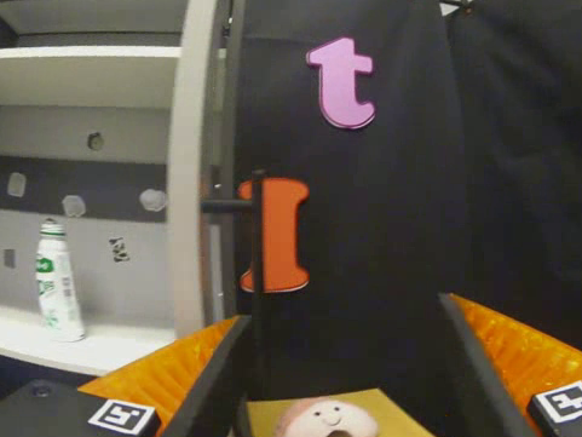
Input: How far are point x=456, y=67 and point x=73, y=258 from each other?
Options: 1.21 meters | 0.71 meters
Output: 1.21 meters
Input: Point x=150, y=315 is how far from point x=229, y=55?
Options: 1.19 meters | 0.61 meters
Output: 0.61 meters
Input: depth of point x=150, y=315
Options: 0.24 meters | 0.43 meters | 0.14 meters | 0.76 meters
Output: 0.76 meters
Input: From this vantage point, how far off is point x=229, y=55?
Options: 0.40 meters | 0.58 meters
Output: 0.40 meters
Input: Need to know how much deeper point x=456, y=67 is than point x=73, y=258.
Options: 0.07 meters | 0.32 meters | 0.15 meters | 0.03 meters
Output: 0.32 meters
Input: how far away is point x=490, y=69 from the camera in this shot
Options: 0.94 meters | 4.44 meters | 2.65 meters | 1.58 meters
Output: 0.94 meters
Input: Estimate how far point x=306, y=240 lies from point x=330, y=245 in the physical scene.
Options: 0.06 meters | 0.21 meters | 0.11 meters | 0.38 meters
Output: 0.06 meters
